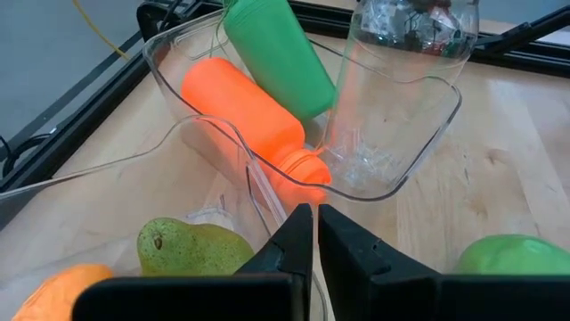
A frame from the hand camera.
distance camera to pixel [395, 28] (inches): 8.5
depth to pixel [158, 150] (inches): 12.8
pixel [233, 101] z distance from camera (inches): 10.7
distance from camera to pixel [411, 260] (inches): 2.6
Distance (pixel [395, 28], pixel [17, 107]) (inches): 81.6
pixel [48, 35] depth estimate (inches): 79.1
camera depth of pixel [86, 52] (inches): 75.6
